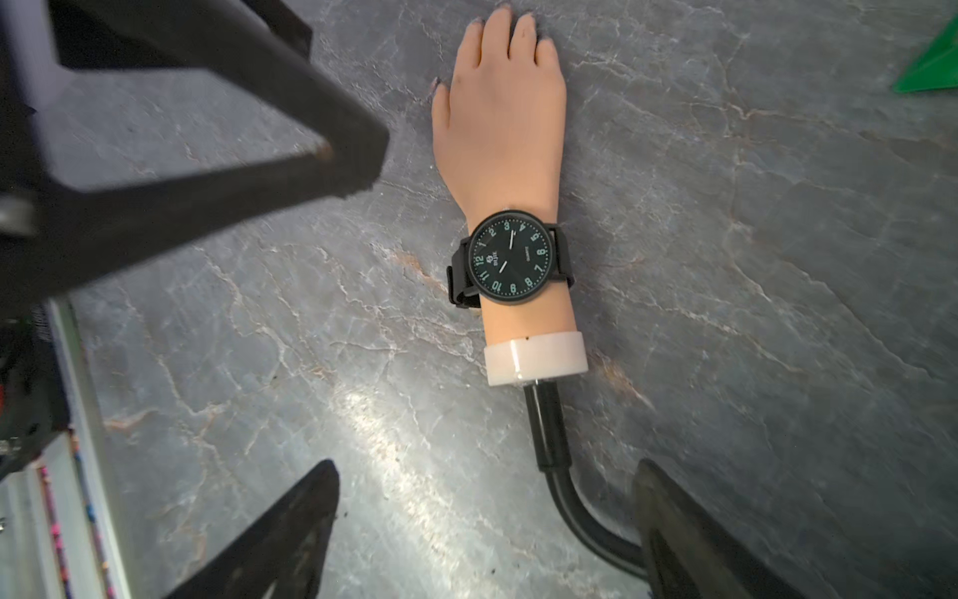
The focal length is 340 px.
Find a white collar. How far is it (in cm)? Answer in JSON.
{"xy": [537, 357], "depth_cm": 14.2}
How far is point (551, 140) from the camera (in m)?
0.184
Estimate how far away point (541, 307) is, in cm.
14.8
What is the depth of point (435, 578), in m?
0.172
